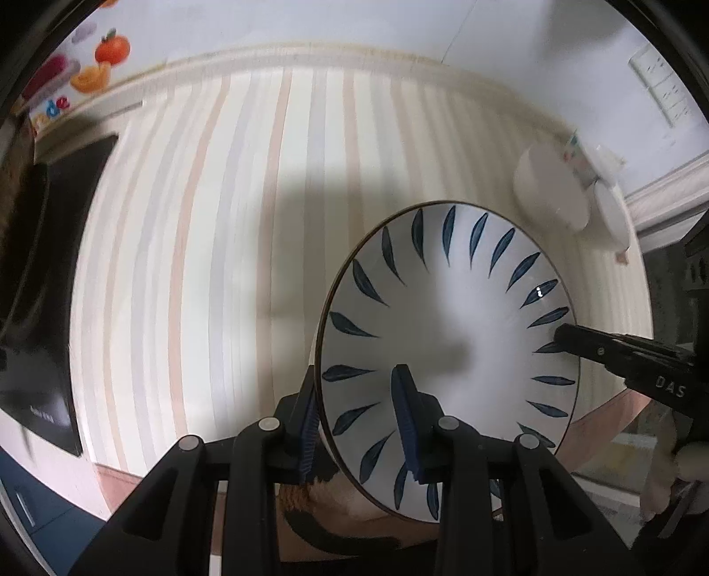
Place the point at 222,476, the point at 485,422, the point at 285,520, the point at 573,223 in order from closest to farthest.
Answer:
1. the point at 222,476
2. the point at 485,422
3. the point at 285,520
4. the point at 573,223

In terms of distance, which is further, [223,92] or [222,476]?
[223,92]

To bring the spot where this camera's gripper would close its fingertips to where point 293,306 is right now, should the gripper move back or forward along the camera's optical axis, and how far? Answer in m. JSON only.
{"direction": "forward", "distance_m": 0.086}

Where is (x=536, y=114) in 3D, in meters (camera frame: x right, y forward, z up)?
(0.302, 0.302, 0.313)

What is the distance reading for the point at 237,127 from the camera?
234 mm

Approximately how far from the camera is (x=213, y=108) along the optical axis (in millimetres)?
233

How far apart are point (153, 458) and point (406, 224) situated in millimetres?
286

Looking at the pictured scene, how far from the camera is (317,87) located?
260 millimetres

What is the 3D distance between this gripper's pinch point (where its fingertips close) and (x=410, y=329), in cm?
3.6

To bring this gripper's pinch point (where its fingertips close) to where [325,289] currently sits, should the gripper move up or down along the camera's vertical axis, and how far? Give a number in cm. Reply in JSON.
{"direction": "up", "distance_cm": 4.3}

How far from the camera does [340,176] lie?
0.801 ft

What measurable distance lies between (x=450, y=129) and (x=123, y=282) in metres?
0.410

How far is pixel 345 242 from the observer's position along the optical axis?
23.4cm

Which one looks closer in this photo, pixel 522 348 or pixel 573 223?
pixel 522 348

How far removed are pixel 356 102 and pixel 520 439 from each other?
349 millimetres

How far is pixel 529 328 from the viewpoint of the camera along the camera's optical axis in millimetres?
158

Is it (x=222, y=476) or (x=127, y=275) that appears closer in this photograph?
(x=222, y=476)

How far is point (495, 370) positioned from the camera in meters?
0.155

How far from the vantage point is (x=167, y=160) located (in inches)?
8.43

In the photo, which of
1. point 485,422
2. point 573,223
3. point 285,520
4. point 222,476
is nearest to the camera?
point 222,476

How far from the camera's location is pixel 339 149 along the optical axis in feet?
0.818

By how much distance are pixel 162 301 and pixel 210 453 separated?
0.618ft

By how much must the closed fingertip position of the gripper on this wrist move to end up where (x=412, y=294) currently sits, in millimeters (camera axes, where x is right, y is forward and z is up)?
(30, 14, 38)

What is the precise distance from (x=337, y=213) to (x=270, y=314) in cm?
10.6

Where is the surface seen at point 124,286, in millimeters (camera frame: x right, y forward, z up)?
(-221, 188, 13)

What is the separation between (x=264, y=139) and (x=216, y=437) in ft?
0.943

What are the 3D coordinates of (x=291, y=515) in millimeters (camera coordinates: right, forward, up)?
(-58, 183, -194)
